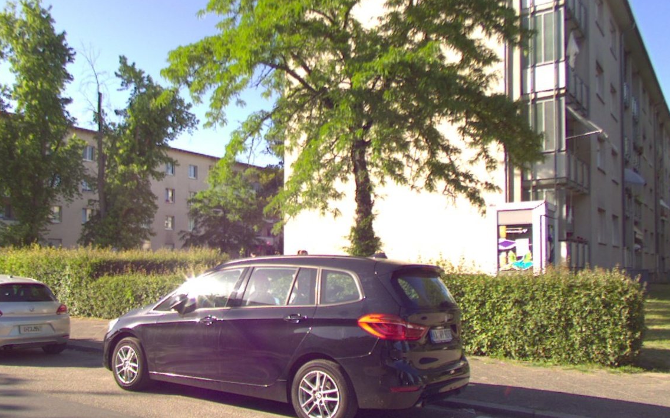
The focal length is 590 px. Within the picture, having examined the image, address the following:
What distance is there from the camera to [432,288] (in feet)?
20.7

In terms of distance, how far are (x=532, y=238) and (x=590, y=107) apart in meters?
12.9

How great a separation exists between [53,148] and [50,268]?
27434mm

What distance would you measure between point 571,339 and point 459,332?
12.5 feet

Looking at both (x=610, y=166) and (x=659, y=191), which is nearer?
(x=610, y=166)

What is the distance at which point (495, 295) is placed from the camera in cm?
949

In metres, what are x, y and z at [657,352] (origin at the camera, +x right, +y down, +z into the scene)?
(4.83, 2.14, 9.70)

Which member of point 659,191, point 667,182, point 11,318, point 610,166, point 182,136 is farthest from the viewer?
point 667,182

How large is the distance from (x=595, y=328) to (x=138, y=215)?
32.3m

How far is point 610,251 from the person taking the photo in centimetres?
2455

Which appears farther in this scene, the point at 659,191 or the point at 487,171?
the point at 659,191

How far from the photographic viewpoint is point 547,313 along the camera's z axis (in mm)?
9078

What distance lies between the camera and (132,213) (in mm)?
35939

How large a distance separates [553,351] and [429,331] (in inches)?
182

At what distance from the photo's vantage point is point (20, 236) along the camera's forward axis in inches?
1331

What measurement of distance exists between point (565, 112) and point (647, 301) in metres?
11.5

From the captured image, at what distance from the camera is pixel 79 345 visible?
10375mm

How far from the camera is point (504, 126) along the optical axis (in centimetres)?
1591

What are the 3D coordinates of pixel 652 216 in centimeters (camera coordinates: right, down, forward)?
(1852, 53, 3848)

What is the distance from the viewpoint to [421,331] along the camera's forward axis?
5.23 metres

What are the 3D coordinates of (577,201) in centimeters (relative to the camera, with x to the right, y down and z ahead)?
(827, -19, 2215)

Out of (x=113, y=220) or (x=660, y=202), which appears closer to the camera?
(x=113, y=220)

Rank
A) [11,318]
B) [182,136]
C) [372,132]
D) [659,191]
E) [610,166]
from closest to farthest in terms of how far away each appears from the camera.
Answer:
[11,318], [372,132], [610,166], [182,136], [659,191]
